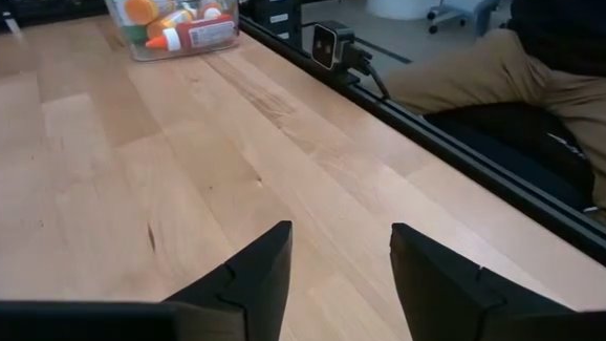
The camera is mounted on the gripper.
Question: Less than 400 millimetres from the camera: is that where the surface at (x=326, y=178) is? (yes/no)
Answer: Yes.

Question: Which one is more distant from the lens: the surface at (x=543, y=1) or the surface at (x=286, y=251)?
Answer: surface at (x=543, y=1)

Question: What's nearer the camera in this picture, the surface at (x=468, y=34) or the surface at (x=39, y=121)?
Answer: surface at (x=39, y=121)

Question: Can you tell me which is farther away, the surface at (x=385, y=300) or the surface at (x=82, y=146)?
Answer: surface at (x=82, y=146)

Question: The surface at (x=385, y=300) and the surface at (x=468, y=34): distance? (Unit: mm)
Answer: 3475

Question: Tell me the distance between the surface at (x=39, y=121) and the surface at (x=82, y=146). (Unit: mm)
Answer: 78

Question: Between the surface at (x=543, y=1) and the surface at (x=326, y=178), what's the distance? (Unit: mm)
Answer: 826

